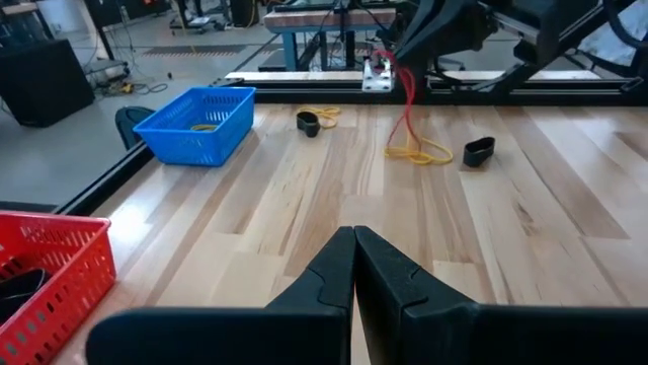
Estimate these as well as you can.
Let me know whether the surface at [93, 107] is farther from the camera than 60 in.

yes

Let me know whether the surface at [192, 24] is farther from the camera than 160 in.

yes

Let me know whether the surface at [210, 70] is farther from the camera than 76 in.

yes

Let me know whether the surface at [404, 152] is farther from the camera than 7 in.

yes

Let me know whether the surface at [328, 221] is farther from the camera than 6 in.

yes

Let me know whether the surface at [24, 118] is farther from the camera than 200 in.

no

